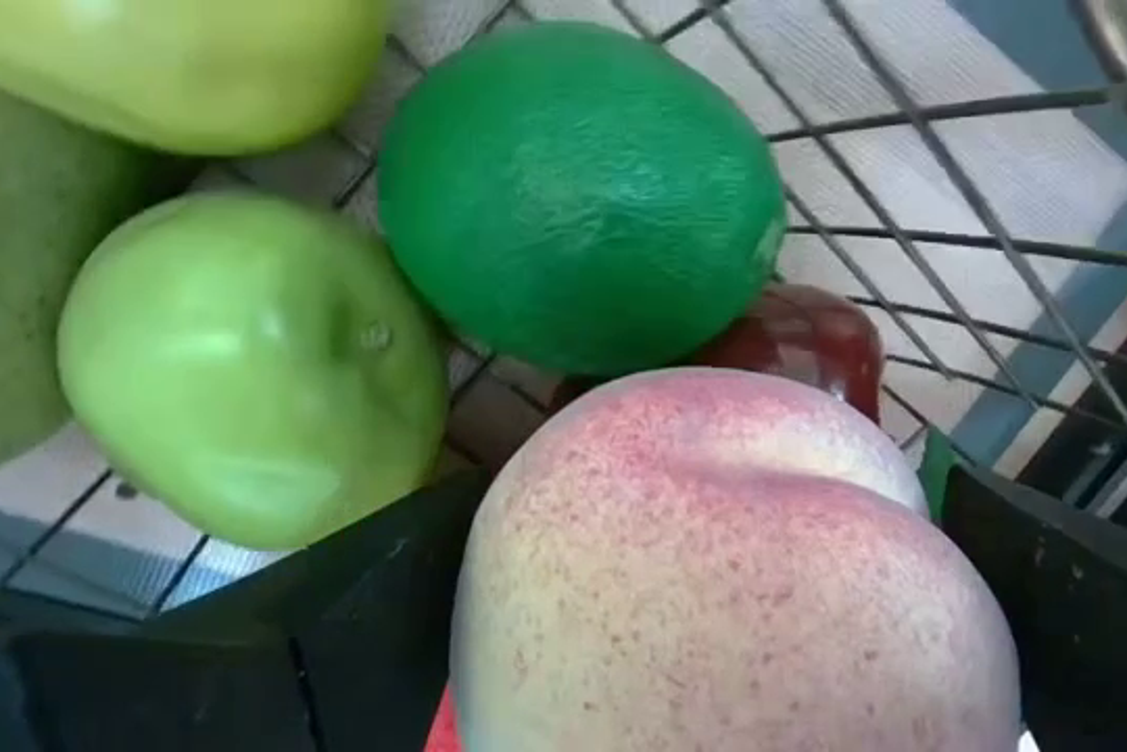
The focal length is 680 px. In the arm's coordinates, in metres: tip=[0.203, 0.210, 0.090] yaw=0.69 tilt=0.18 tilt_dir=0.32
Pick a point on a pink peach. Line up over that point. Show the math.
Pink peach: at (731, 575)
Where the gripper would land: (630, 301)
Offset right in the picture ≈ -0.008 m, ignoring height (the point only appears right of the landing spot because of the viewpoint)
Offset up in the picture ≈ 0.014 m, ignoring height (the point only appears below the landing spot because of the viewpoint)
Picture right, in the arm's axes = (cos(yaw), sin(yaw)) = (cos(0.69), sin(0.69)) = (0.771, 0.637)
Picture up, in the arm's axes = (-sin(yaw), cos(yaw)) = (-0.637, 0.771)
Move = offset right × picture right + offset up × picture up = -0.008 × (0.771, 0.637) + 0.014 × (-0.637, 0.771) = (-0.015, 0.006) m
Target = tip + move = (0.203, 0.210) + (-0.015, 0.006) = (0.188, 0.216) m
Length of the move = √((-0.015)² + 0.006²) = 0.016 m
Lined up to begin with (within 0.02 m)? 0.016 < 0.02, so yes
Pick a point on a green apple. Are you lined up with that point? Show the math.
Green apple: at (251, 366)
Where the gripper would land: (630, 301)
Offset right in the picture ≈ -0.081 m
Offset up in the picture ≈ 0.011 m, ignoring height (the point only appears below the landing spot because of the viewpoint)
Picture right, in the arm's axes = (cos(yaw), sin(yaw)) = (cos(0.69), sin(0.69)) = (0.771, 0.637)
Picture up, in the arm's axes = (-sin(yaw), cos(yaw)) = (-0.637, 0.771)
Move = offset right × picture right + offset up × picture up = -0.081 × (0.771, 0.637) + 0.011 × (-0.637, 0.771) = (-0.069, -0.043) m
Target = tip + move = (0.203, 0.210) + (-0.069, -0.043) = (0.134, 0.167) m
Length of the move = √((-0.069)² + (-0.043)²) = 0.081 m
Lined up (within 0.02 m)? 0.081 ≥ 0.02, so no
